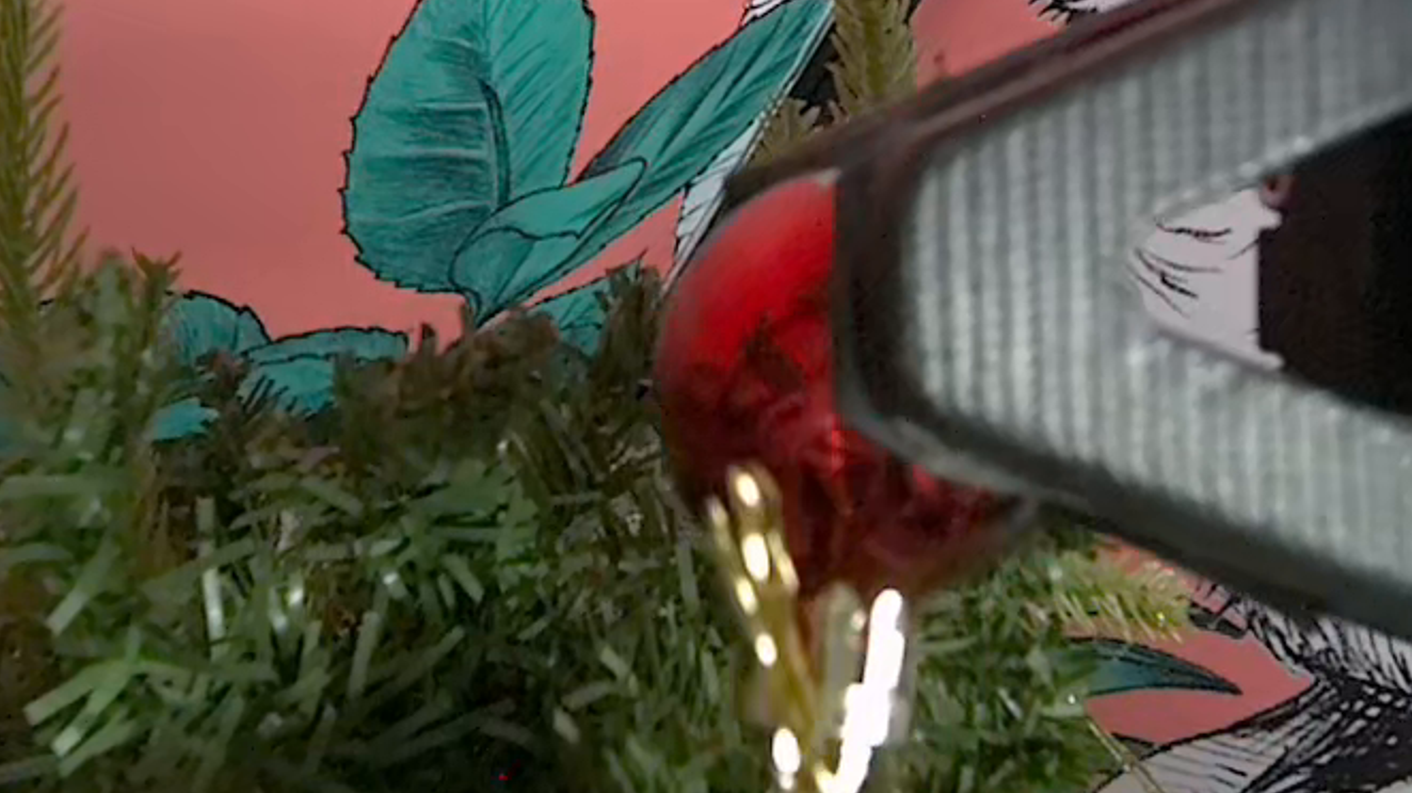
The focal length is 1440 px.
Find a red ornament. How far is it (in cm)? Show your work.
Position in the image: (745, 342)
Edges: (706, 234), (906, 589)
Apparent span = sqrt((906 - 706)^2 + (589 - 234)^2) = 407 px
Actual span ≈ 2.5 cm
Depth = focal length * actual span / apparent span = 1440 * 2.5 / 407 = 8.8 cm
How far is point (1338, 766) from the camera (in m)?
0.744
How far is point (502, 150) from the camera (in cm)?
75.4
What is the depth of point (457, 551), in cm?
15.8
